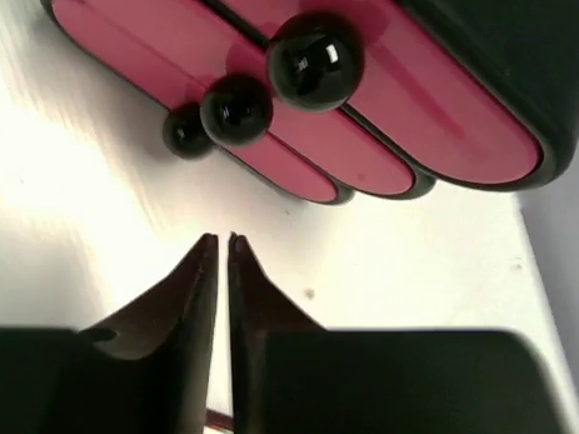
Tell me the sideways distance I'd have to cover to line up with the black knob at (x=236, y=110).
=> 0.1 inches to the right
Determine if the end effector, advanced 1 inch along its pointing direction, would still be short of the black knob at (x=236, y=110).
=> yes
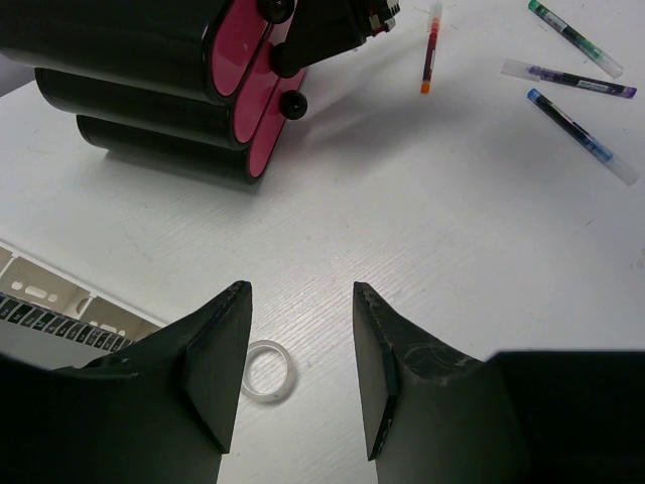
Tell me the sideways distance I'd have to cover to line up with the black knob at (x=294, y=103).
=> 0.7 inches to the left
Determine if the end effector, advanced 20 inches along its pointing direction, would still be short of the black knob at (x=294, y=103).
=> no
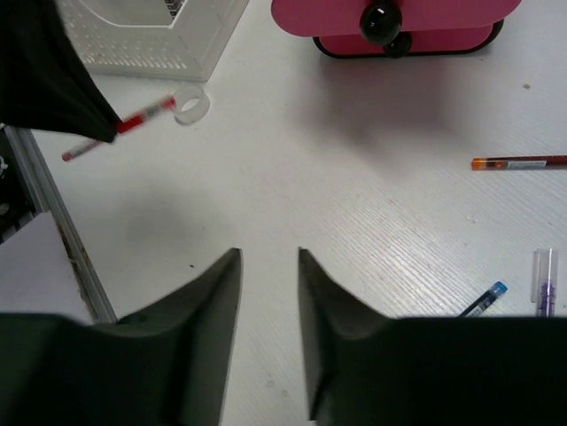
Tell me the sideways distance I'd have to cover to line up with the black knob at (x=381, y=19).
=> 2.9 inches to the right
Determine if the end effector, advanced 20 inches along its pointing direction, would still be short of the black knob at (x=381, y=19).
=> no
